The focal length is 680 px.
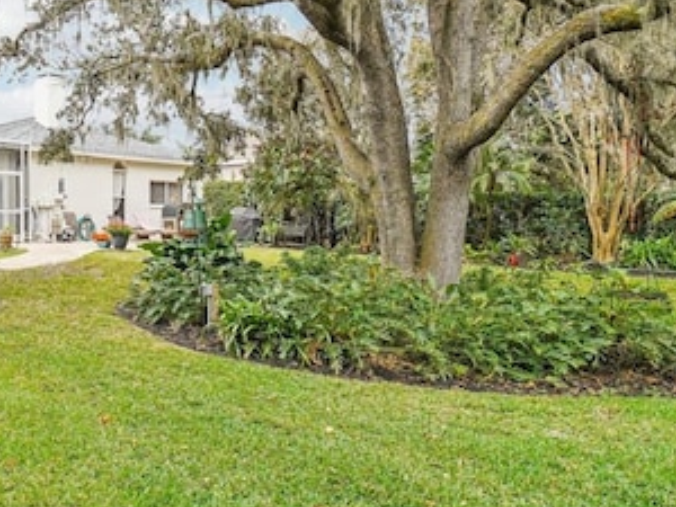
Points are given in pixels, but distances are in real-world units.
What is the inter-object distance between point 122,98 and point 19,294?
9.99ft

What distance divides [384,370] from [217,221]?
3926mm

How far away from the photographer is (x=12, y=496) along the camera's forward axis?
277 centimetres

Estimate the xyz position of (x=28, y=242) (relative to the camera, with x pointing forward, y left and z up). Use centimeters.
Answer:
(1784, 874, 32)

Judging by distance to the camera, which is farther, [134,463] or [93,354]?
[93,354]

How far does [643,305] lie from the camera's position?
6.65 m

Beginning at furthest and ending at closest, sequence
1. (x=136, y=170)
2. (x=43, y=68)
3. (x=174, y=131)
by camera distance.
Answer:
(x=136, y=170) → (x=174, y=131) → (x=43, y=68)

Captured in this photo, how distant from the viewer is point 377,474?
342 cm

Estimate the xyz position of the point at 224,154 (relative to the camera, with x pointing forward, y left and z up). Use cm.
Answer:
(1034, 179, 153)

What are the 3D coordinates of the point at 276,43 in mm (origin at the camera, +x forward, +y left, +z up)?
(8311, 798, 2561)

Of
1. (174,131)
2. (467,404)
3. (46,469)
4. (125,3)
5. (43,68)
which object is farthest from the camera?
(174,131)

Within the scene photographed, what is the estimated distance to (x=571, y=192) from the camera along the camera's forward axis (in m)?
15.1

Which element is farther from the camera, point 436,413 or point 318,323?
point 318,323

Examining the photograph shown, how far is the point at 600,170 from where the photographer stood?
13.3 meters

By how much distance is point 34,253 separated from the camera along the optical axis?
14.4 m

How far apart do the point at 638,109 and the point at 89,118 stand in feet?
23.2

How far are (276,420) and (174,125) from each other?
653cm

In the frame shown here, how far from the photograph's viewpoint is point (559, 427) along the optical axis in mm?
4485

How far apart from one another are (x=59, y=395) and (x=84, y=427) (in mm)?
666

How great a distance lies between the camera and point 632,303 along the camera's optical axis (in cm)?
665

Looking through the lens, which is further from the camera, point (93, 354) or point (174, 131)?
point (174, 131)

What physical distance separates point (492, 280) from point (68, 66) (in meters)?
6.10

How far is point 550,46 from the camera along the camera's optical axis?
6.55 meters
